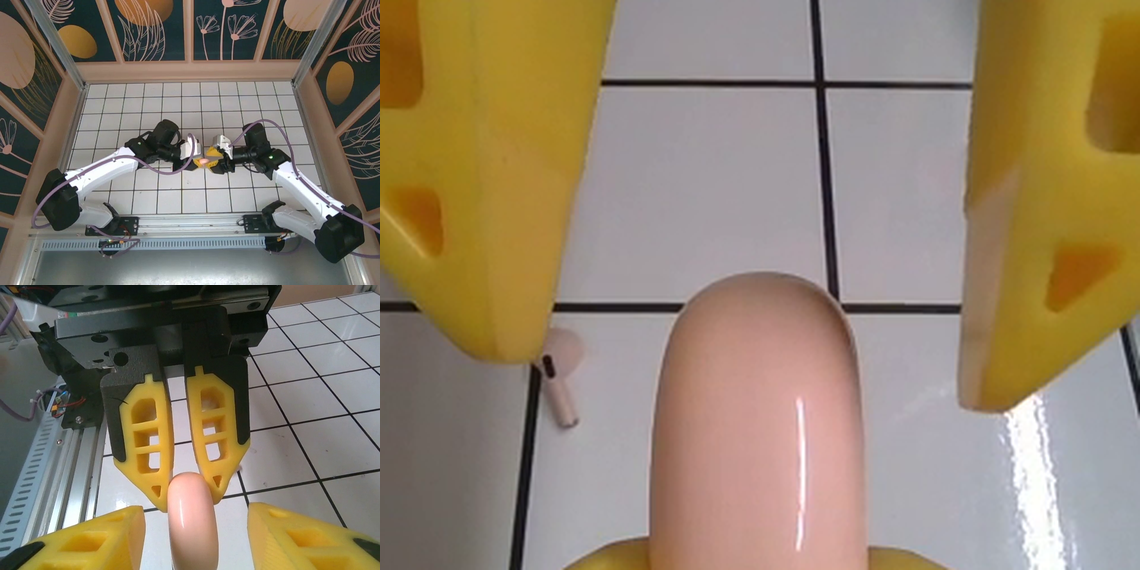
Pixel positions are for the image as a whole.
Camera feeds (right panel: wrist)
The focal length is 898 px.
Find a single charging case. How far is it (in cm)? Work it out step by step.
Location: (754, 498)
Edges: (650, 512), (865, 512)
Span in the image = 865 - 650 = 215 px
True span ≈ 1.9 cm
Depth = focal length × true span / span in the image = 898 × 1.9 / 215 = 7.9 cm
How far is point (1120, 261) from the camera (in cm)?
6.8
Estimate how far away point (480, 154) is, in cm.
7.2
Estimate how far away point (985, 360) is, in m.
0.073
